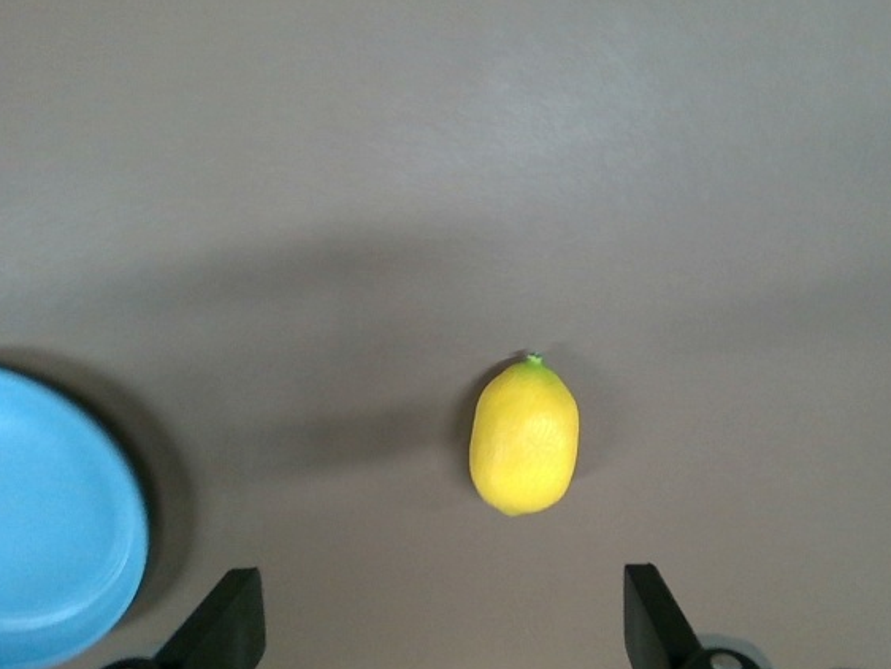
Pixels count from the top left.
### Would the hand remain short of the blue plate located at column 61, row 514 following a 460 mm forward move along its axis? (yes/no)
No

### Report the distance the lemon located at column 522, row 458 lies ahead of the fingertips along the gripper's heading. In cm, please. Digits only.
16.8

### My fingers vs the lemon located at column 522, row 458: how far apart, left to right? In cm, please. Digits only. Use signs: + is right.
+3.2

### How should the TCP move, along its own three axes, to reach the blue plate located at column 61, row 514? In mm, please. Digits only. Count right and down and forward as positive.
[-252, +66, +210]

